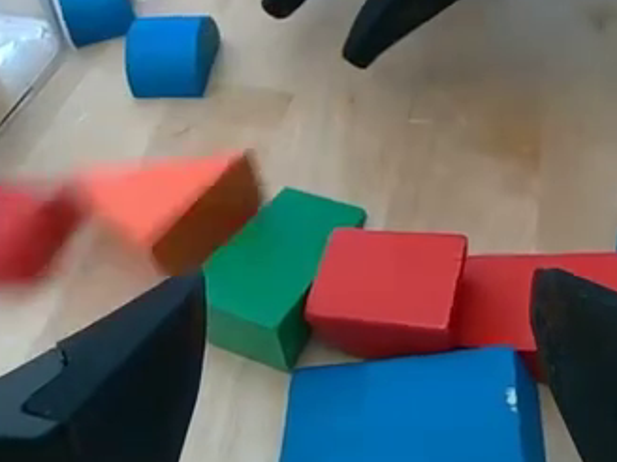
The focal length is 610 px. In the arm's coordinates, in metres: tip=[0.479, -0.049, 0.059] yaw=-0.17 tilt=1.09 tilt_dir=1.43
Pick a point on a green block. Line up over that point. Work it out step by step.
Green block: pixel (262, 267)
Going straight down, the gripper lands at: (363, 414)
Gap right in the picture ~ -0.026 m
Gap up in the picture ~ 0.039 m
Picture right, in the arm's axes = (cos(yaw), sin(yaw)) = (cos(-0.17), sin(-0.17)) = (0.986, -0.169)
Picture up, in the arm's axes = (-sin(yaw), cos(yaw)) = (0.169, 0.986)
Move = gap right * picture right + gap up * picture up = -0.026 * (0.986, -0.169) + 0.039 * (0.169, 0.986) = (-0.019, 0.043) m
Goal = tip + move = (0.479, -0.049) + (-0.019, 0.043) = (0.460, -0.006) m
Length of the move = sqrt((-0.019)**2 + 0.043**2) = 0.047 m
Lined up to begin with (within 0.02 m)? 0.047 >= 0.02, so no
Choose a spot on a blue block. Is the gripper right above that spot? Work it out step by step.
Blue block: pixel (418, 425)
Going straight down, the gripper lands at: (363, 414)
Gap right in the picture ~ 0.012 m
Gap up in the picture ~ -0.004 m
Picture right, in the arm's axes = (cos(yaw), sin(yaw)) = (cos(-0.17), sin(-0.17)) = (0.986, -0.169)
Picture up, in the arm's axes = (-sin(yaw), cos(yaw)) = (0.169, 0.986)
Move = gap right * picture right + gap up * picture up = 0.012 * (0.986, -0.169) + (-0.004) * (0.169, 0.986) = (0.011, -0.006) m
Goal = tip + move = (0.479, -0.049) + (0.011, -0.006) = (0.490, -0.055) m
Length of the move = sqrt(0.011**2 + (-0.006)**2) = 0.013 m
Lined up (within 0.02 m)? 0.013 < 0.02, so yes
